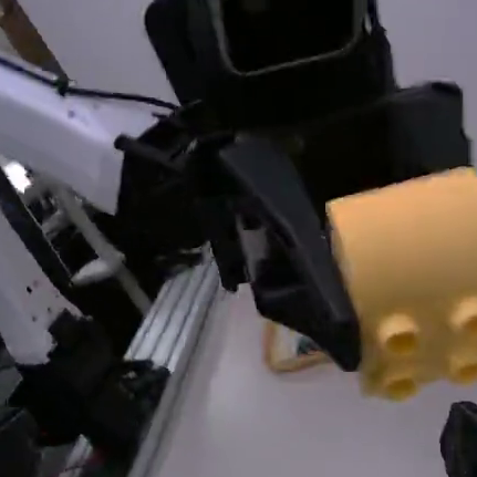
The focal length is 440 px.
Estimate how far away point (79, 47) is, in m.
0.758
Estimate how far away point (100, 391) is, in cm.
46.7
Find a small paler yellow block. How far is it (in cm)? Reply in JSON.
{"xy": [422, 257], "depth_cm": 8.7}
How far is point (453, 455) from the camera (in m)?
0.091
